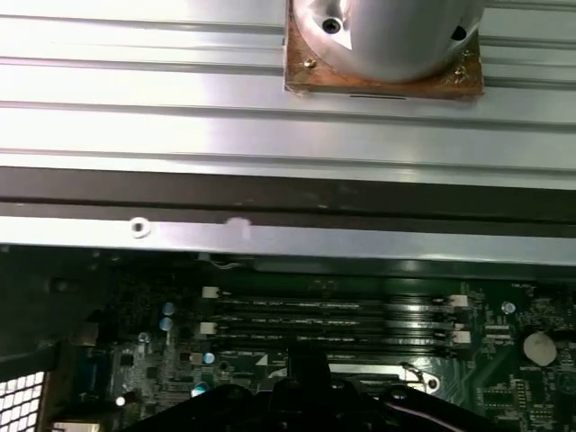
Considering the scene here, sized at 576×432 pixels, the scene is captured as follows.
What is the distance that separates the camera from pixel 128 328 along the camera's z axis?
0.218 meters

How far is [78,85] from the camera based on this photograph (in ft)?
0.912

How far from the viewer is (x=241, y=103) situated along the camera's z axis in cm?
28.0

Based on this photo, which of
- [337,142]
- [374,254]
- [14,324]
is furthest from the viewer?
[337,142]

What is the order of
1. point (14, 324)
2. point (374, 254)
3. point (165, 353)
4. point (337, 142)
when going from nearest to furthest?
point (374, 254) < point (14, 324) < point (165, 353) < point (337, 142)

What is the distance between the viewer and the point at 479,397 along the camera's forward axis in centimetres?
21.4

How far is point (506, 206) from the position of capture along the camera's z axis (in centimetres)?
8.4

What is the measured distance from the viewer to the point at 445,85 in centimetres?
27.8

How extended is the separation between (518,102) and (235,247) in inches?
12.03

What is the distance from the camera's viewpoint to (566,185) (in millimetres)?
274

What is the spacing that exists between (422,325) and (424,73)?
0.615 feet

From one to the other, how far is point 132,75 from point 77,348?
0.205m

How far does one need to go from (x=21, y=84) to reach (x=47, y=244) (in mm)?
269

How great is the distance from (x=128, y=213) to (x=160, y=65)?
0.244m

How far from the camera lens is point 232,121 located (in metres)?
0.278

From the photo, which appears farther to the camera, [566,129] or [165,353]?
[566,129]

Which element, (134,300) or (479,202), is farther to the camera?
(134,300)

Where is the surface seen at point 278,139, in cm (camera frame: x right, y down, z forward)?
(-0.6, -6.1, 27.6)

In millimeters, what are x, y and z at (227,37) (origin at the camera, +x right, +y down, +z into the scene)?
(-49, -150, 292)

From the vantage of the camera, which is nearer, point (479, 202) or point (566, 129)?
point (479, 202)

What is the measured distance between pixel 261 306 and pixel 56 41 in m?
0.268

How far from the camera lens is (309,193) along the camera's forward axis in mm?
84

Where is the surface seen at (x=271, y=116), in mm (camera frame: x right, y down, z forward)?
(-12, -81, 279)
